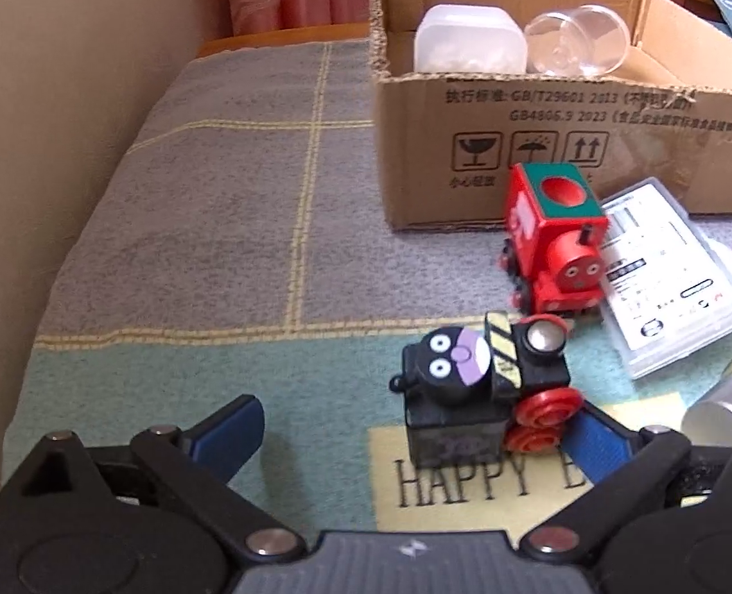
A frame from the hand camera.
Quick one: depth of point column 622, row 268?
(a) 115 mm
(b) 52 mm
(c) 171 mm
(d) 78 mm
c
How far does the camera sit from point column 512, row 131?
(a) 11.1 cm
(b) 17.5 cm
b
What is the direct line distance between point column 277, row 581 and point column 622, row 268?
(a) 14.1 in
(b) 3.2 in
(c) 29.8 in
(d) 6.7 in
d
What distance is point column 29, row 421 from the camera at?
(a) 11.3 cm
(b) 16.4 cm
b
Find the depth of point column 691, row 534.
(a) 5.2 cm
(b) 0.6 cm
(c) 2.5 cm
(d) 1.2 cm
a
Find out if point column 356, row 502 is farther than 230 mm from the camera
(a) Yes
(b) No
b
